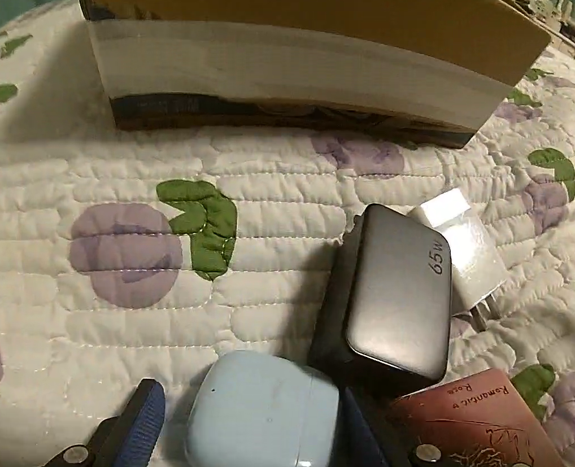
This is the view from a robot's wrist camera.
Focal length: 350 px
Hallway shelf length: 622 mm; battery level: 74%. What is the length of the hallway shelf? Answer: The hallway shelf is 622 mm long.
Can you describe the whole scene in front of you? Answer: A few small items, including a black charger, a white plug and a pale blue rounded case, are grouped on a white quilted cover with purple and green shapes. A reddish flat object lies at the lower right, and part of a box stands at the top. Dark parts of my gripper show along the bottom edge.
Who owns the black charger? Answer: I can't tell who owns it from the photo.
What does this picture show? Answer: It shows a black 65W charger, a white plug, a pale blue rounded case, a reddish flat object and part of a box on a quilted, patterned cover.
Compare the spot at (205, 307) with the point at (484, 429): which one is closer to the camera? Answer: point at (484, 429)
